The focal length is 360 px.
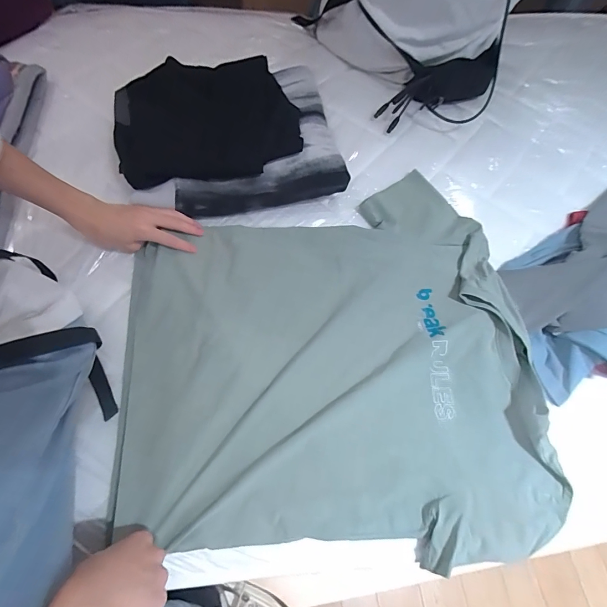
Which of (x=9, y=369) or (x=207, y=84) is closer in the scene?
(x=9, y=369)

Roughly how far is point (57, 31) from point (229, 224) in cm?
53.5

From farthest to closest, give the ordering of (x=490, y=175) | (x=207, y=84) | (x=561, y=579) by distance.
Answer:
(x=561, y=579) > (x=490, y=175) > (x=207, y=84)

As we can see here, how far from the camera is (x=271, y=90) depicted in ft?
2.063

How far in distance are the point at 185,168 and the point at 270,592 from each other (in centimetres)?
70.4

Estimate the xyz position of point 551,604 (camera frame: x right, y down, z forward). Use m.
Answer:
(0.608, 0.742, 0.918)

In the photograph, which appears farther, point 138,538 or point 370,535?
point 370,535

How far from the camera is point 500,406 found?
508mm

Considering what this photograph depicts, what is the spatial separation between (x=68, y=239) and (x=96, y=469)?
34.4 centimetres

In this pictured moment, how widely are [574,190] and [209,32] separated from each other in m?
0.783

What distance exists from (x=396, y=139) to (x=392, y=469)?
575 mm

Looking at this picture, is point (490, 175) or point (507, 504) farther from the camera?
point (490, 175)

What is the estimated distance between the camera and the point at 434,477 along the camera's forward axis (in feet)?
1.520

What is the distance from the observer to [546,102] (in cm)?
76.0

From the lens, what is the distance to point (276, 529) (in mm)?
424

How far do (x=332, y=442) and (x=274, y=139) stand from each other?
472 mm

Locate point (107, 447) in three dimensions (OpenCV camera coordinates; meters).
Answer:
(-0.259, 0.189, 0.451)

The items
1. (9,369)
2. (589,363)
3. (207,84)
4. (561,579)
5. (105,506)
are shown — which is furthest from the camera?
(561,579)

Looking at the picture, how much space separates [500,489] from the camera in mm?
463

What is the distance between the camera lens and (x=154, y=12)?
2.429 ft

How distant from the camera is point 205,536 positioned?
41.2 centimetres

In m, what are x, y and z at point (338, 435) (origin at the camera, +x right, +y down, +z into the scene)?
(0.043, 0.170, 0.463)

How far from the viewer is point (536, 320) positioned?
52.6 cm
